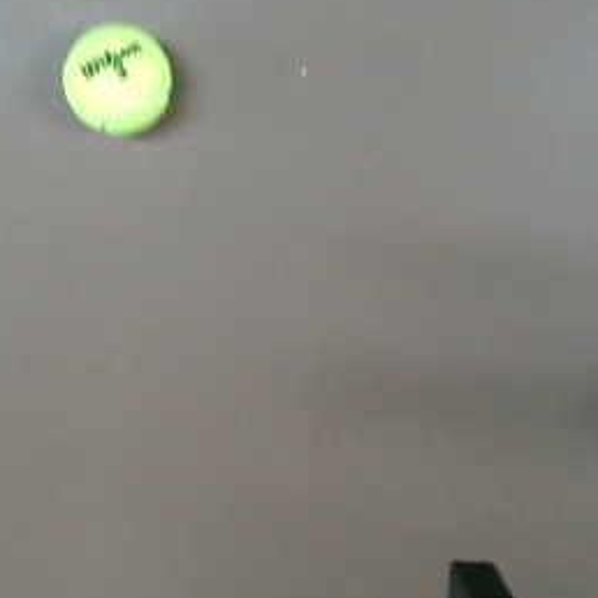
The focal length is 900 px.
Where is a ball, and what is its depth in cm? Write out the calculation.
Location: (119, 70)
Opposite edges: (117, 24), (117, 135)
Apparent span = 135 - 24 = 111 px
Actual span ~ 6.9 cm
Depth = focal length * actual span / apparent span = 900 * 6.9 / 111 = 55.9 cm
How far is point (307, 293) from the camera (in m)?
0.634
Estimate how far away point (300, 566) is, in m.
0.669
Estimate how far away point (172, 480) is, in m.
0.658
